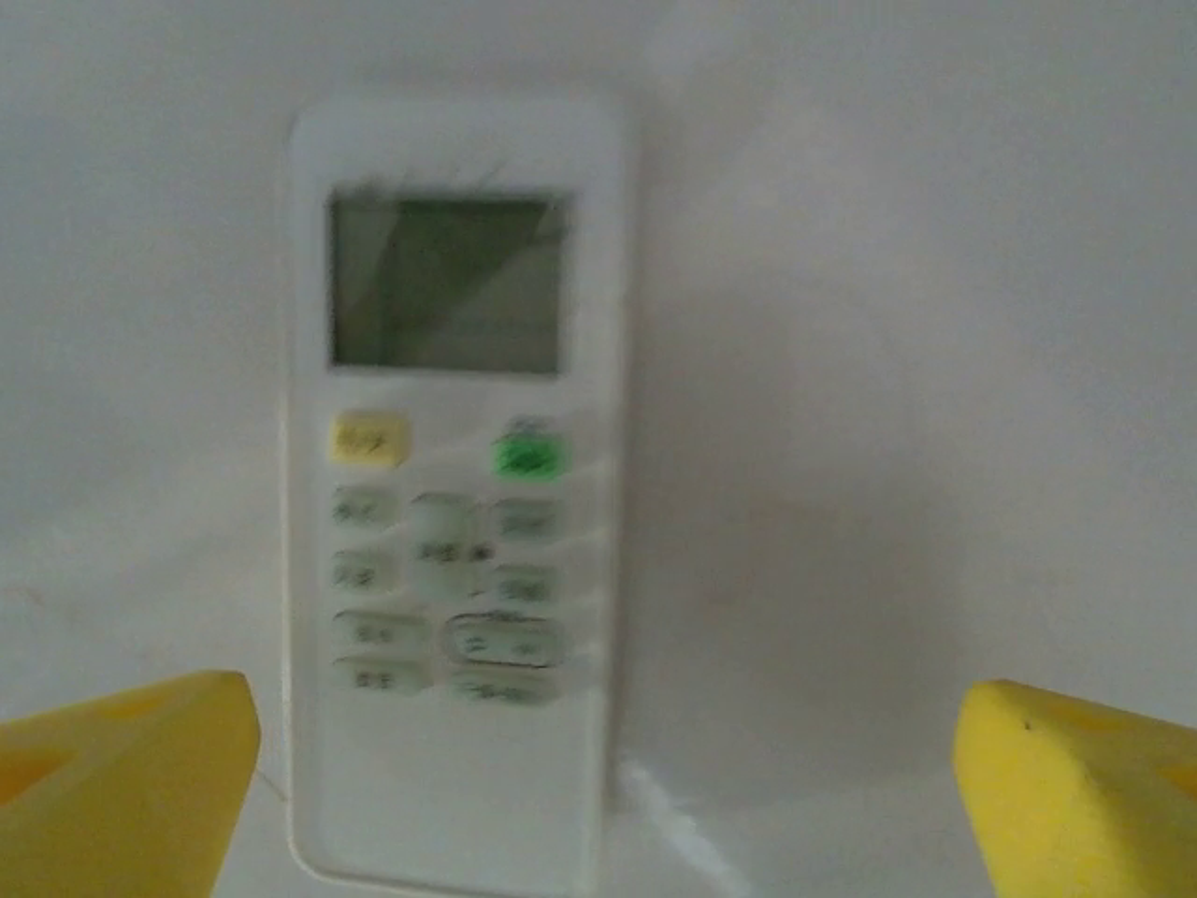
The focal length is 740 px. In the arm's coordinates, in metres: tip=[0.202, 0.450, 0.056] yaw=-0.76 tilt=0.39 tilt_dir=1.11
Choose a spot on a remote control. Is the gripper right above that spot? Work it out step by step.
Remote control: pixel (459, 543)
Where the gripper would land: (629, 621)
Offset right in the picture ≈ -0.027 m
Offset up in the picture ≈ 0.016 m
Picture right, in the arm's axes = (cos(yaw), sin(yaw)) = (cos(-0.76), sin(-0.76)) = (0.725, -0.689)
Picture up, in the arm's axes = (-sin(yaw), cos(yaw)) = (0.689, 0.725)
Move = offset right · picture right + offset up · picture up = -0.027 · (0.725, -0.689) + 0.016 · (0.689, 0.725) = (-0.009, 0.030) m
Target = tip + move = (0.202, 0.450) + (-0.009, 0.030) = (0.193, 0.480) m
Distance to move = √((-0.009)² + 0.030²) = 0.031 m
Lined up (within 0.02 m)? 0.031 ≥ 0.02, so no
